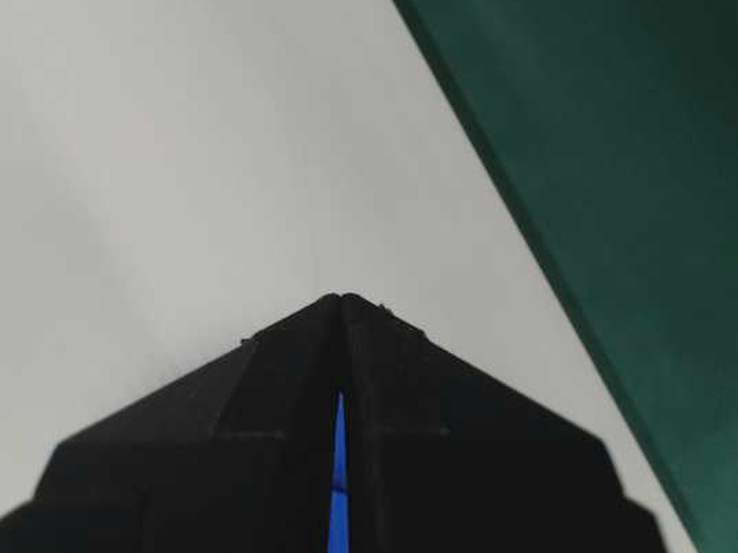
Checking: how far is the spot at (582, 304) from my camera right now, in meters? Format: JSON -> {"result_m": 0.30}
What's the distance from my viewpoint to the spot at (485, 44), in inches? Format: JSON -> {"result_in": 12}
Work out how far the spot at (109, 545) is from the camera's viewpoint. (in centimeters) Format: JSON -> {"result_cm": 7}
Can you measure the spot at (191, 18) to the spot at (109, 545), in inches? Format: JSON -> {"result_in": 10}
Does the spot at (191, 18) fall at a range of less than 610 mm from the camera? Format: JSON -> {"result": true}
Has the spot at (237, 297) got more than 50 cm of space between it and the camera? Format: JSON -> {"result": false}
